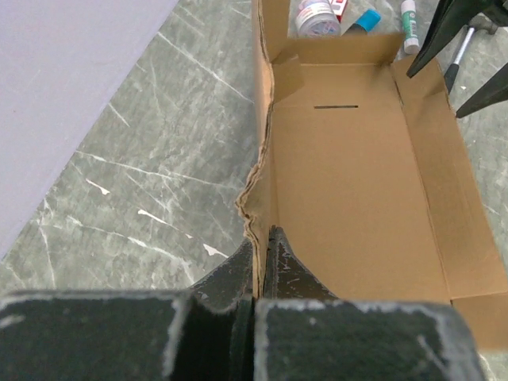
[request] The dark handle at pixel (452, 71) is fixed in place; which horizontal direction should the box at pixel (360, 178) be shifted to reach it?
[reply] Right
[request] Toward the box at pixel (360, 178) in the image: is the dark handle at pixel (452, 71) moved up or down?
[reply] Down
